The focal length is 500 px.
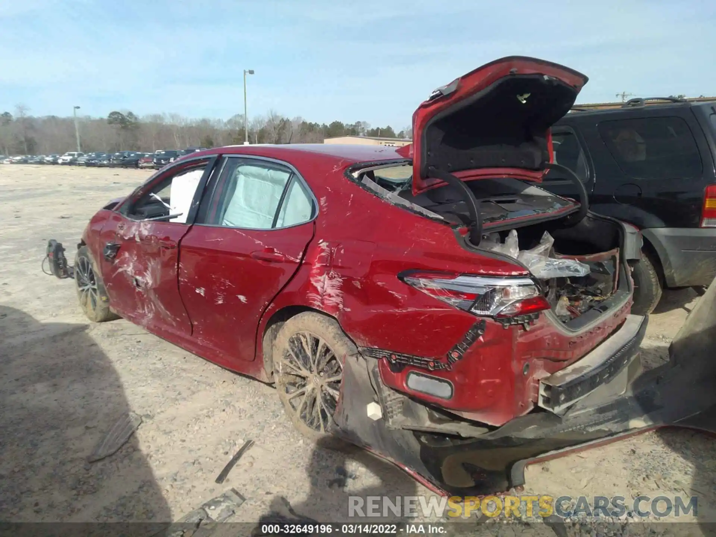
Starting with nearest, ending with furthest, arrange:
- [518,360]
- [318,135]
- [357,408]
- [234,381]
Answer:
[518,360]
[357,408]
[234,381]
[318,135]

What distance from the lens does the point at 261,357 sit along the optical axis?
3182 millimetres

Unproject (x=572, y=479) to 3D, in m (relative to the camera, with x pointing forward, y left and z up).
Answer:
(2.70, -1.17, -1.15)

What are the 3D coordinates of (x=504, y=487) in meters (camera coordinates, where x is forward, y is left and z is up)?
(2.30, -0.68, -1.02)

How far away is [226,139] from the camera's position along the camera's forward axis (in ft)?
240

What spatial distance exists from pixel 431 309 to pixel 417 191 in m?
0.65

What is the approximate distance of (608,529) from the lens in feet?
7.73

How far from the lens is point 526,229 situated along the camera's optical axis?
3.54 metres

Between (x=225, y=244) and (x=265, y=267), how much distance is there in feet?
1.33

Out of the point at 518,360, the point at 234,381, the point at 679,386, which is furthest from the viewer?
the point at 234,381

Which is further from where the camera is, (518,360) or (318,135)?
(318,135)

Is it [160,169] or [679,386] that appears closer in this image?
[679,386]

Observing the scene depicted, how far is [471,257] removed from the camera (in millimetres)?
2209

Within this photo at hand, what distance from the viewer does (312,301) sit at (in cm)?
273

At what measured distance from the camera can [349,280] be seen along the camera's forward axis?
2.54 meters

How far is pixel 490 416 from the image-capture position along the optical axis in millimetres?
2260

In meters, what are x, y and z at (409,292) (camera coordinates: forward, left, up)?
(2.31, -0.24, -0.11)

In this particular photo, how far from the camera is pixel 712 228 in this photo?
416cm

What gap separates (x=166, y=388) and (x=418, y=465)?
2.14 m

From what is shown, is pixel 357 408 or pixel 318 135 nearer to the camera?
pixel 357 408

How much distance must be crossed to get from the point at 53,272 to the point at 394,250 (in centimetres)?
473

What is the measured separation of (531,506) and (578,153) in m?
3.61

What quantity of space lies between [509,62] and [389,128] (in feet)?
182
